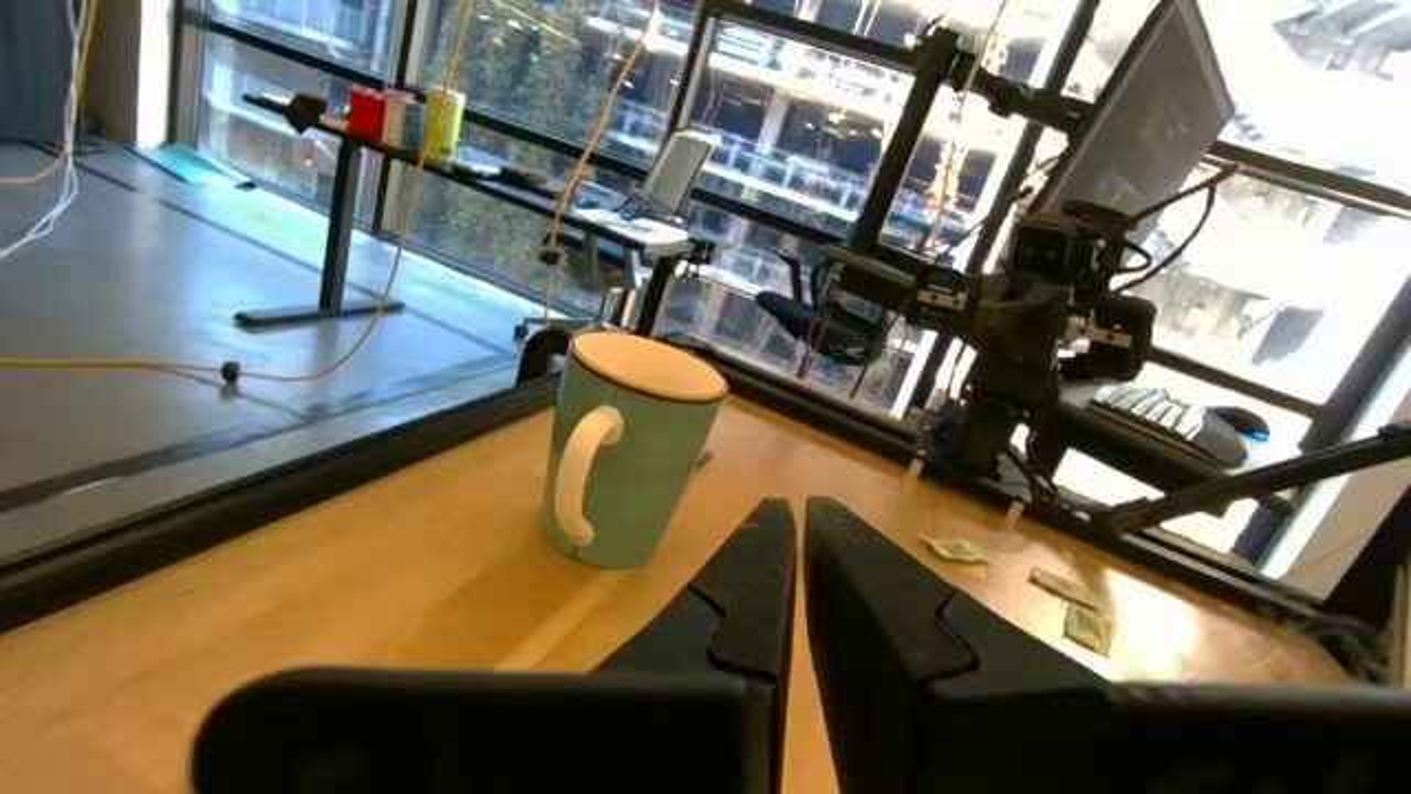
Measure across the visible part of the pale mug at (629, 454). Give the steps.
Physical size ≈ 8.3 cm
Edges: (553, 426), (689, 477)
Apparent size = √((689 - 553)² + (477 - 426)²) = 145 px
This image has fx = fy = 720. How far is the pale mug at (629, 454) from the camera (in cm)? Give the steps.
Depth = focal length · physical size / apparent size = 720 · 8.3 / 145 = 41.2 cm
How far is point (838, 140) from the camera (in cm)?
322.7
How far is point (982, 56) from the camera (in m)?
1.22
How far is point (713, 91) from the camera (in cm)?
337.4
